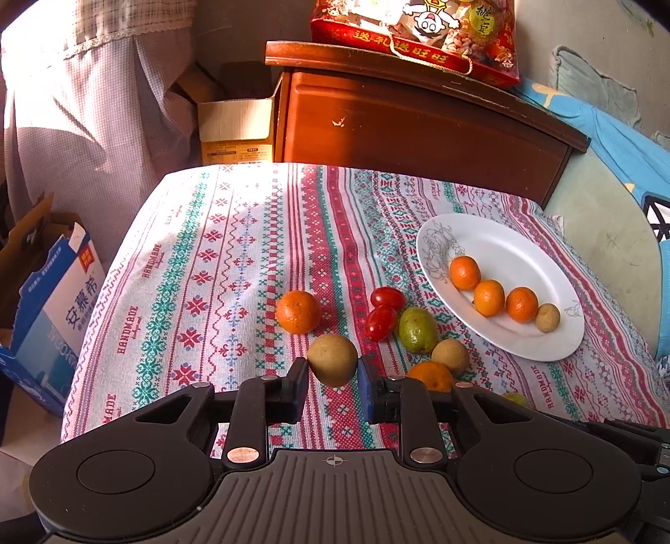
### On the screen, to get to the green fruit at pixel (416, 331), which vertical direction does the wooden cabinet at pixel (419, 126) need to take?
down

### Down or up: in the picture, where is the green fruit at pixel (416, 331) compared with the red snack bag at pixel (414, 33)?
down

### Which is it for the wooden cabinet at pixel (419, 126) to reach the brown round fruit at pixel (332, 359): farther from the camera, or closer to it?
closer

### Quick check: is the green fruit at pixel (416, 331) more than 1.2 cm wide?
Yes.

